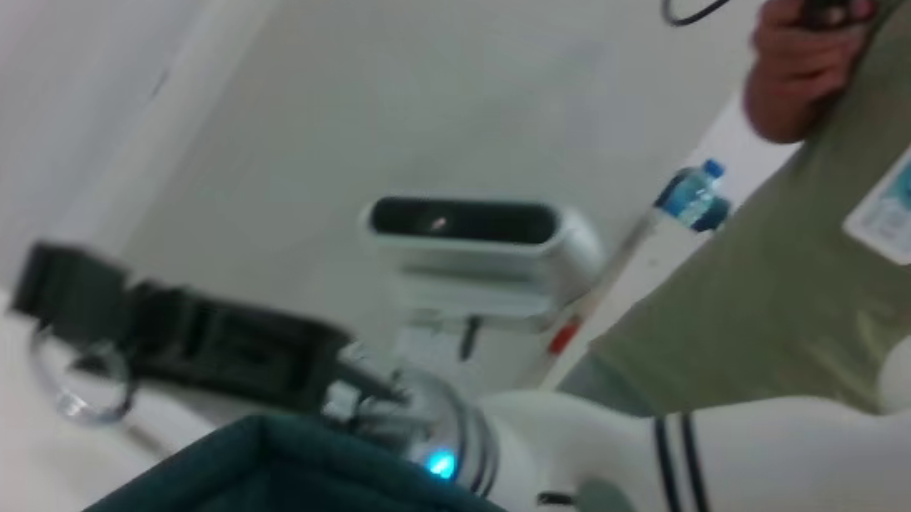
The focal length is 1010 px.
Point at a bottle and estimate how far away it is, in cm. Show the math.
Pixel: (689, 199)
Endpoints: (674, 217), (721, 165)
Size in pixels = √((721 - 674)² + (217 - 165)²) = 70 px
Actual size ≈ 10.1 cm
Distance = focal length × actual size / size in pixels = 1010 × 10.1 / 70 = 145.7 cm
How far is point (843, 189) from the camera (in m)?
0.846
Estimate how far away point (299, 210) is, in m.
1.385
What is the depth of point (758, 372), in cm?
86.9
